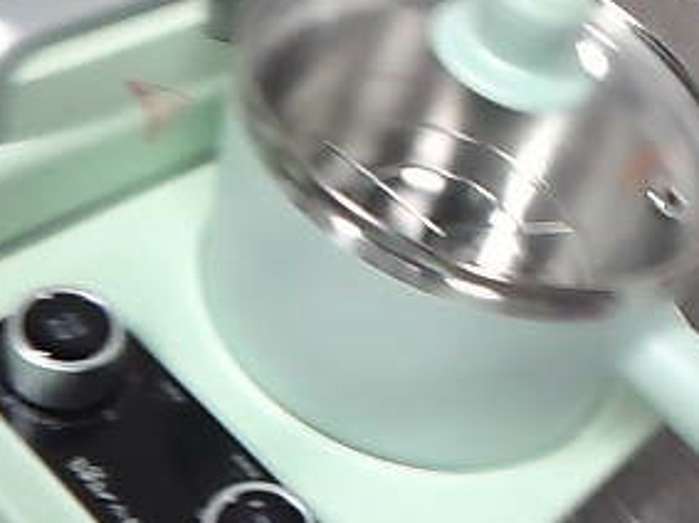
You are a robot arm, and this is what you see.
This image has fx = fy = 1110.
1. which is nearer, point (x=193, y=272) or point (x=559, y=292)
Point (x=559, y=292).
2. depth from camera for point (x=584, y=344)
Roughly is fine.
Approx. 31 cm.
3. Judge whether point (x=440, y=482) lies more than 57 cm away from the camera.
No.
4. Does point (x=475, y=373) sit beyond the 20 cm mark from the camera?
Yes.
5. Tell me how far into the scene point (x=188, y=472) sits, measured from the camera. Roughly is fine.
Approx. 33 cm.
